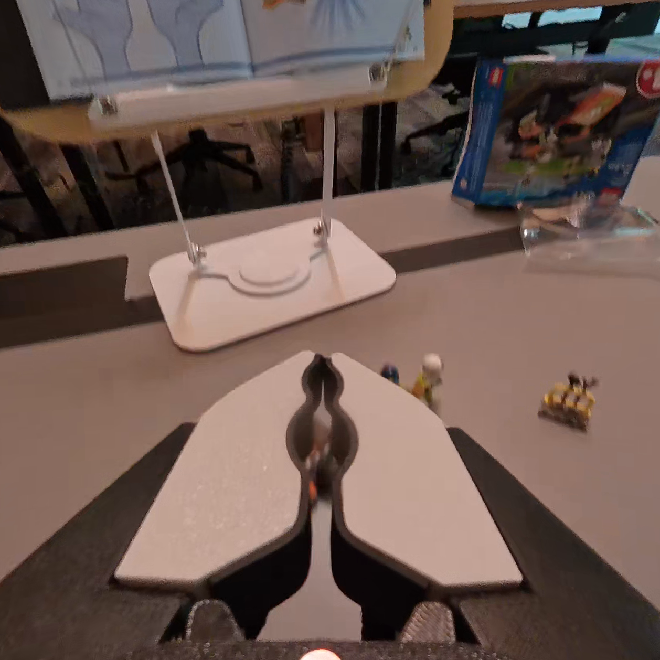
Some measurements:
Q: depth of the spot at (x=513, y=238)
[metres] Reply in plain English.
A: The camera sees the spot at (x=513, y=238) at a depth of 0.495 m.
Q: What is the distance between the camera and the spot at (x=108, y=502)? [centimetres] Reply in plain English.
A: The spot at (x=108, y=502) is at a depth of 7.1 cm.
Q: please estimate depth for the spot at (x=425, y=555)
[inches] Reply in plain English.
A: From the viewpoint of this photo, the spot at (x=425, y=555) is 2.5 in away.
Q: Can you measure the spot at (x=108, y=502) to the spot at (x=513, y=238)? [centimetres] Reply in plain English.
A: The spot at (x=108, y=502) and the spot at (x=513, y=238) are 50.7 cm apart.
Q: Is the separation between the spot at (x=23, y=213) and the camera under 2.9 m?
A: yes
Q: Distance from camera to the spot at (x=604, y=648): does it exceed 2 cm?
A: yes
